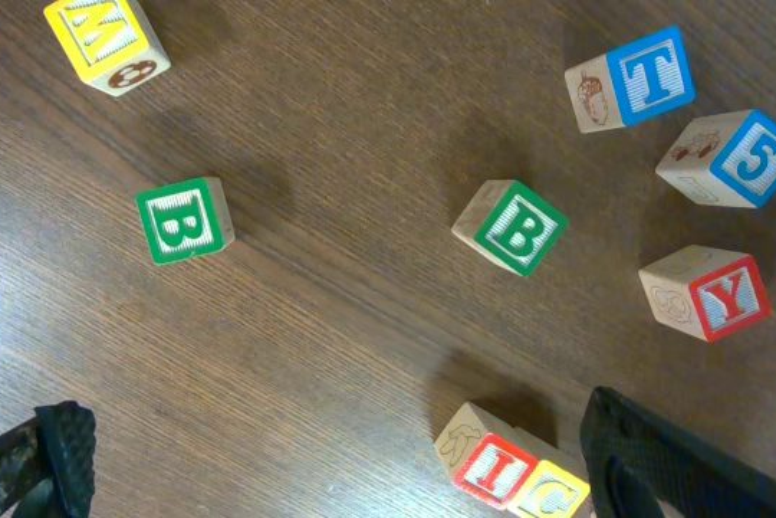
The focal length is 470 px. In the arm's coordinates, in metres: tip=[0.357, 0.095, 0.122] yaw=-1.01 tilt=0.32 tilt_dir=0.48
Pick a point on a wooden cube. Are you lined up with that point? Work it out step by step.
Wooden cube: pixel (720, 166)
Where the gripper would land: (314, 292)
Offset right in the image ≈ 0.167 m
Offset up in the image ≈ 0.061 m
Image right, in the arm's axes = (cos(yaw), sin(yaw)) = (cos(-1.01), sin(-1.01)) = (0.532, -0.847)
Image up, in the arm's axes = (-sin(yaw), cos(yaw)) = (0.847, 0.532)
Move = offset right * image right + offset up * image up = 0.167 * (0.532, -0.847) + 0.061 * (0.847, 0.532) = (0.141, -0.109) m
New position = tip + move = (0.357, 0.095) + (0.141, -0.109) = (0.498, -0.014) m
Distance to move = sqrt(0.141^2 + (-0.109)^2) = 0.178 m
Lined up (within 0.02 m)? 0.178 >= 0.02, so no
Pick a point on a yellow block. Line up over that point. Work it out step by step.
Yellow block: pixel (551, 495)
Where the gripper would land: (314, 292)
Offset right in the image ≈ 0.110 m
Offset up in the image ≈ -0.089 m
Image right, in the arm's axes = (cos(yaw), sin(yaw)) = (cos(-1.01), sin(-1.01)) = (0.532, -0.847)
Image up, in the arm's axes = (-sin(yaw), cos(yaw)) = (0.847, 0.532)
Move = offset right * image right + offset up * image up = 0.110 * (0.532, -0.847) + (-0.089) * (0.847, 0.532) = (-0.017, -0.141) m
New position = tip + move = (0.357, 0.095) + (-0.017, -0.141) = (0.340, -0.046) m
Distance to move = sqrt((-0.017)^2 + (-0.141)^2) = 0.142 m
Already lined up (within 0.02 m)? 0.142 >= 0.02, so no
